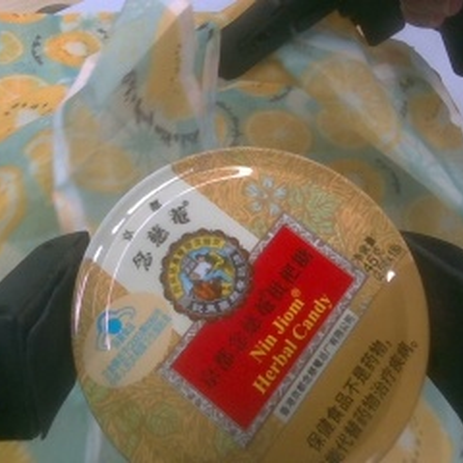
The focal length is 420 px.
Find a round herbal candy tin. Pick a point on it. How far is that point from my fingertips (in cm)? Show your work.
Where the fingertips would meet: at (238, 255), depth ~ 11.2 cm
Round herbal candy tin: at (249, 315), depth ~ 6.8 cm
Forward = object depth - fingertip depth = 6.8 - 11.2 = -4.4 cm
Right of the fingertips ~ -0.2 cm
Down from the fingertips ~ 0.7 cm
Distance = sqrt(forward**2 + right**2 + down**2) = sqrt((-4.4)**2 + (-0.2)**2 + 0.7**2) = 4.5 cm
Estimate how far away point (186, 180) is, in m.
0.071
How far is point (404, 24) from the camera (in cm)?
19.3
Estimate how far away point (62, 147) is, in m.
0.146
